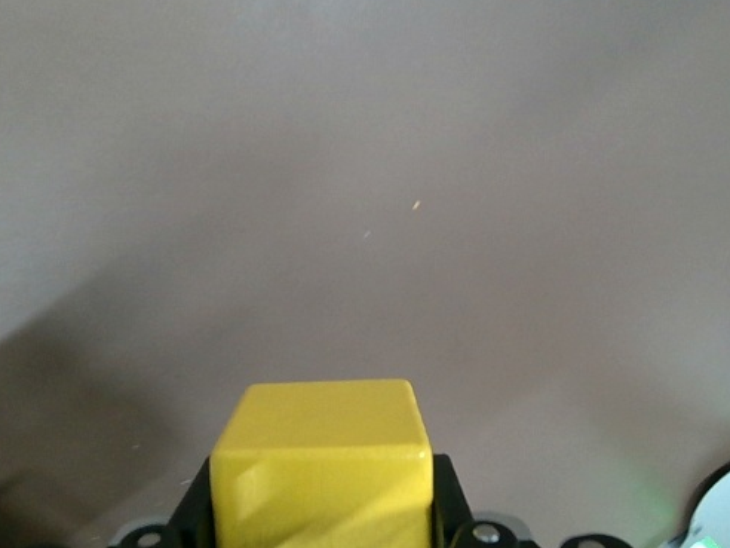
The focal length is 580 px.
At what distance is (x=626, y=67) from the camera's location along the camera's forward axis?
448 millimetres

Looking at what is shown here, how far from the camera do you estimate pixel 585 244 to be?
495 mm

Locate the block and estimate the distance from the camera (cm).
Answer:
(319,516), 12.6 cm

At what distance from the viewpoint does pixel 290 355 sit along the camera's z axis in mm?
484

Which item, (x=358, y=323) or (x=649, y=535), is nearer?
(x=358, y=323)

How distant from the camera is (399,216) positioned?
1.504 ft

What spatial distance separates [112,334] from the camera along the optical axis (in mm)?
451

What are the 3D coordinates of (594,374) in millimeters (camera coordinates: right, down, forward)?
(219, 96, 546)

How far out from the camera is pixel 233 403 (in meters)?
0.490

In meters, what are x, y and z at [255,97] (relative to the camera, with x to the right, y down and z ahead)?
(-0.078, -0.126, 0.409)

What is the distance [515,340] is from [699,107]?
0.248m

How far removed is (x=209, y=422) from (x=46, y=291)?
0.550ft

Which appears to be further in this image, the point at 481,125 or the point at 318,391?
the point at 481,125

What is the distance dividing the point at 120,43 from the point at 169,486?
0.364m

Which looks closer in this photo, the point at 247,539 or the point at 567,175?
the point at 247,539

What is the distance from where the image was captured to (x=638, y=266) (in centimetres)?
51.3

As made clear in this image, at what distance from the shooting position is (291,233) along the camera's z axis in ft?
1.471

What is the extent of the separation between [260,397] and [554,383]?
439 mm
